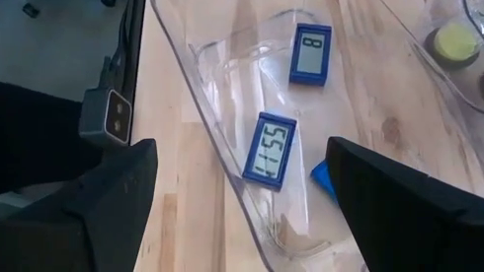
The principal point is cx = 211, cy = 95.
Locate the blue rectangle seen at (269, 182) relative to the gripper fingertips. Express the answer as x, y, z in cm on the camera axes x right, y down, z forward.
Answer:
[3.3, 5.5, 16.0]
